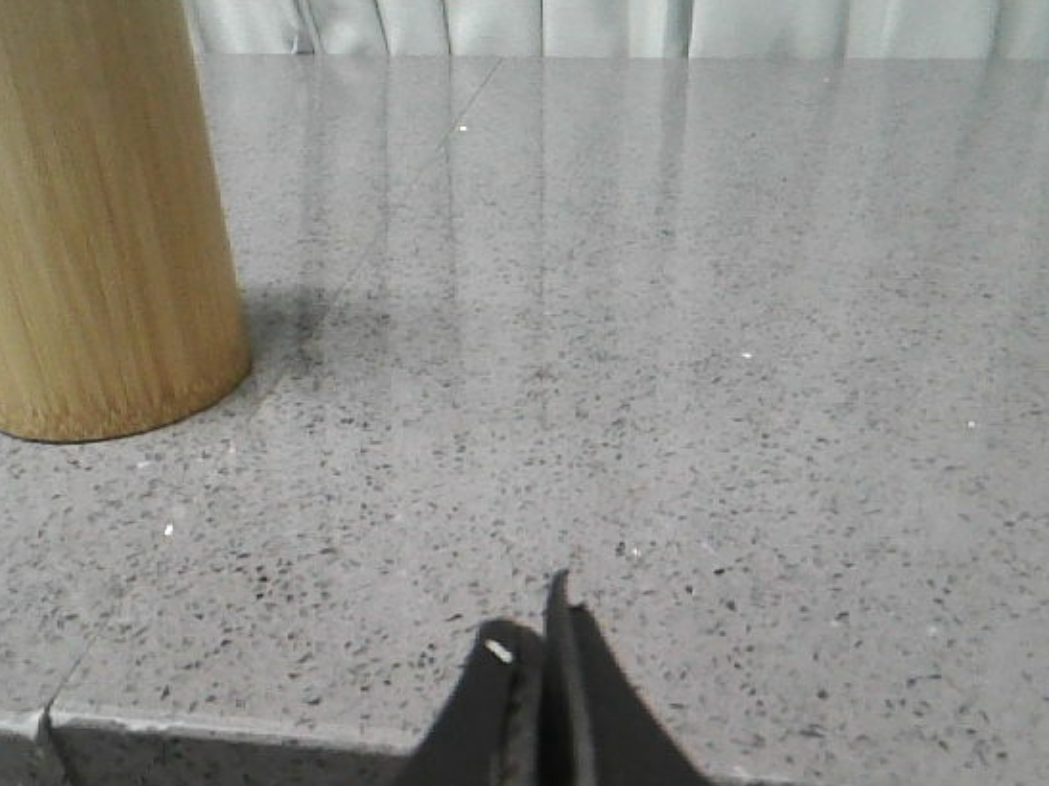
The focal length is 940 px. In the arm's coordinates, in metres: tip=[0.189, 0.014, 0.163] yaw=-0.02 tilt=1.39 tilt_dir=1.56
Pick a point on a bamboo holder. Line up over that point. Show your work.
Bamboo holder: pixel (69, 206)
Spot straight below the gripper: below the image
Gap right in the image: about -0.115 m
Gap up in the image: about 0.150 m
Image right, in the arm's axes = (cos(yaw), sin(yaw)) = (cos(-0.02), sin(-0.02)) = (1.000, -0.020)
Image up, in the arm's axes = (-sin(yaw), cos(yaw)) = (0.020, 1.000)
Move = gap right * image right + gap up * image up = -0.115 * (1.000, -0.020) + 0.150 * (0.020, 1.000) = (-0.112, 0.152) m
New position = tip + move = (0.189, 0.014) + (-0.112, 0.152) = (0.077, 0.166) m
Distance to move = sqrt((-0.112)^2 + 0.152^2) = 0.189 m
Lined up before moving (within 0.02 m)? 0.189 >= 0.02, so no
